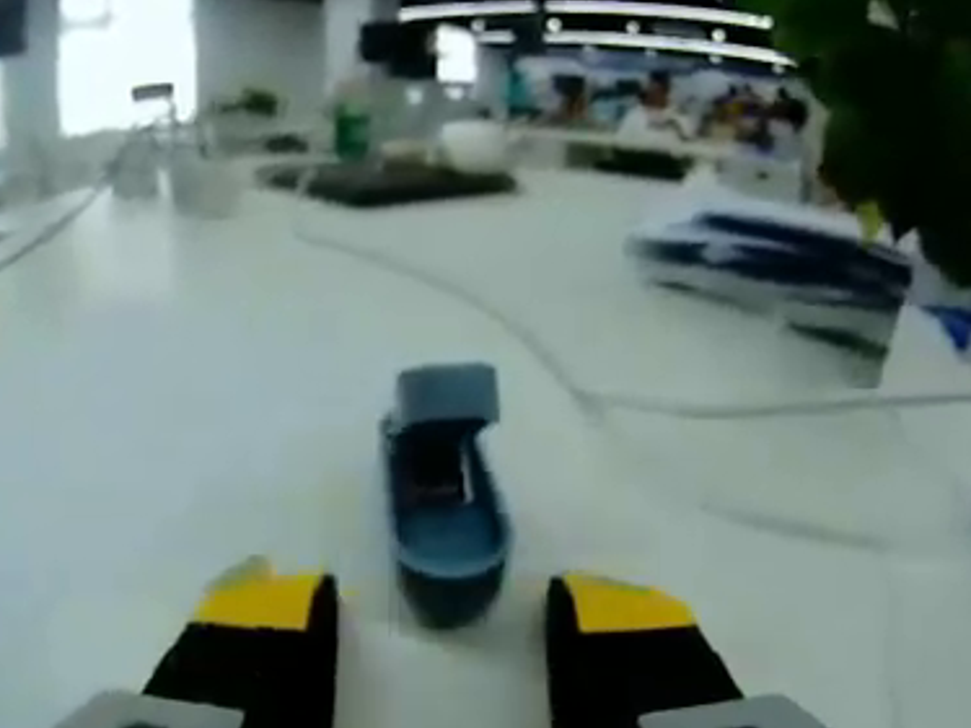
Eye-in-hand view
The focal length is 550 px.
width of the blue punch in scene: 25 millimetres.
